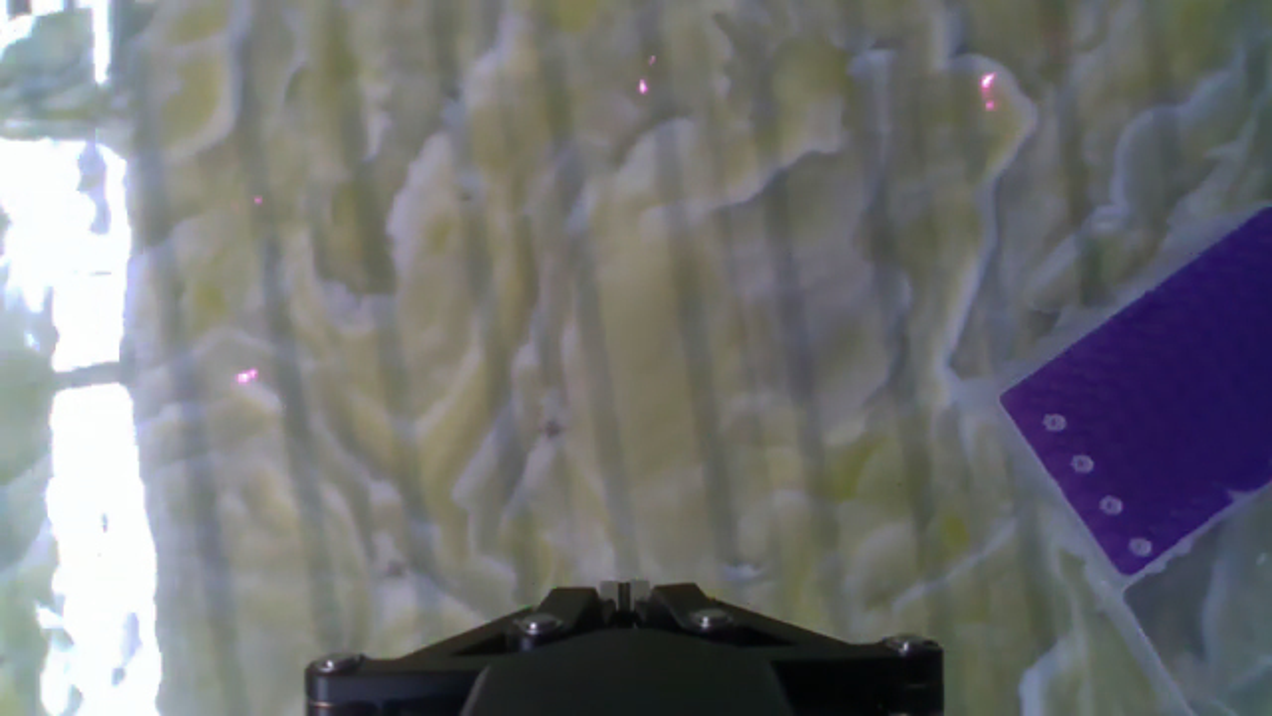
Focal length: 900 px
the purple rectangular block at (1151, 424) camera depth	12.3 inches
